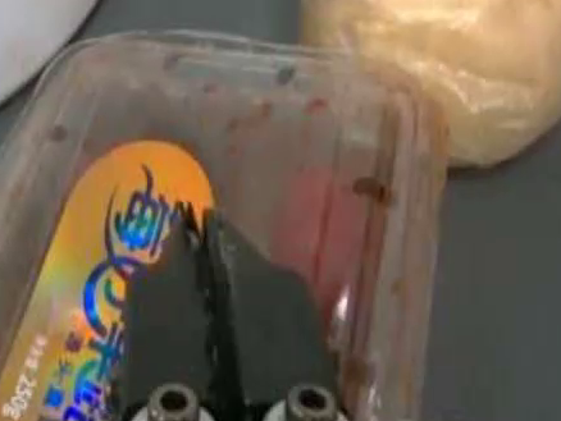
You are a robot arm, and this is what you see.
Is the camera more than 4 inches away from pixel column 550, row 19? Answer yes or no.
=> Yes.
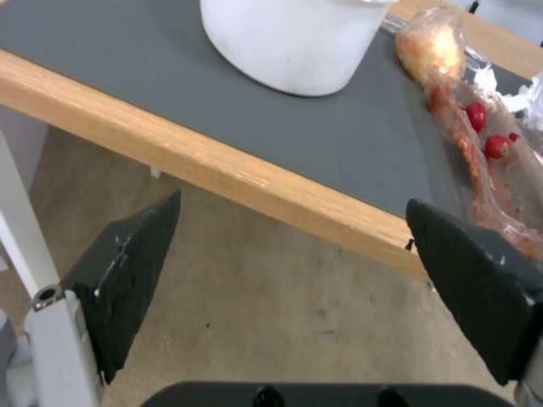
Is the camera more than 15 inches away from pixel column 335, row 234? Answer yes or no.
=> No.
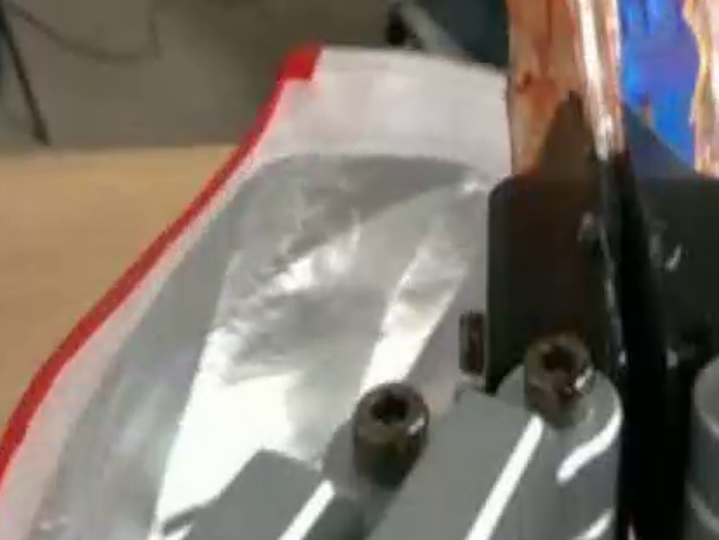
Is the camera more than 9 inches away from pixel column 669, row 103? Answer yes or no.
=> No.
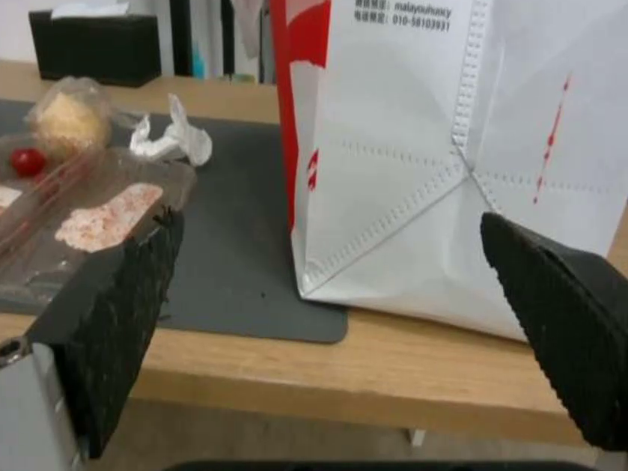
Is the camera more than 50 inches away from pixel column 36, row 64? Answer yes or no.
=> No.
